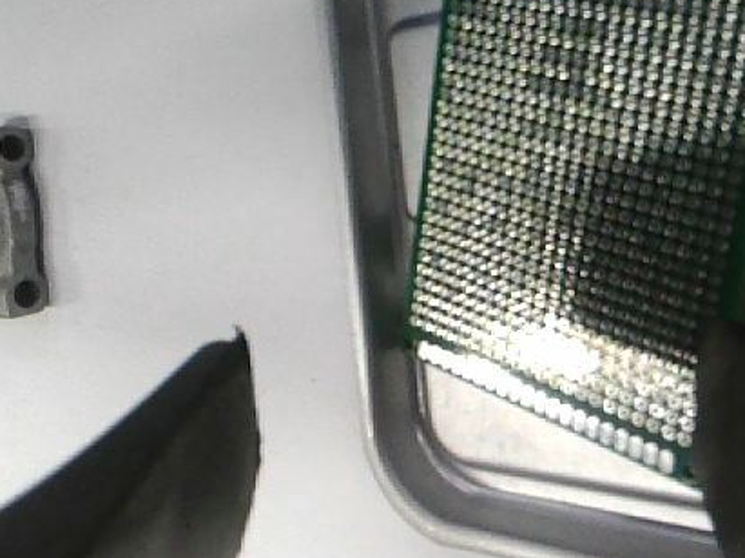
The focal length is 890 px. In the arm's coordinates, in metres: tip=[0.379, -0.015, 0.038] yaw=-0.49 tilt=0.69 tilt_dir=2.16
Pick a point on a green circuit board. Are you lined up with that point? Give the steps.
Green circuit board: pixel (613, 80)
Where the gripper would land, going straight down: (592, 346)
Error right in the image ≈ 0.005 m
Error up in the image ≈ 0.041 m
Image right, in the arm's axes = (cos(yaw), sin(yaw)) = (cos(-0.49), sin(-0.49)) = (0.882, -0.471)
Image up, in the arm's axes = (-sin(yaw), cos(yaw)) = (0.471, 0.882)
Move = error right * image right + error up * image up = 0.005 * (0.882, -0.471) + 0.041 * (0.471, 0.882) = (0.024, 0.034) m
New position = tip + move = (0.379, -0.015) + (0.024, 0.034) = (0.403, 0.019) m
Length of the move = sqrt(0.024^2 + 0.034^2) = 0.042 m
Lined up (within 0.02 m)? 0.042 >= 0.02, so no
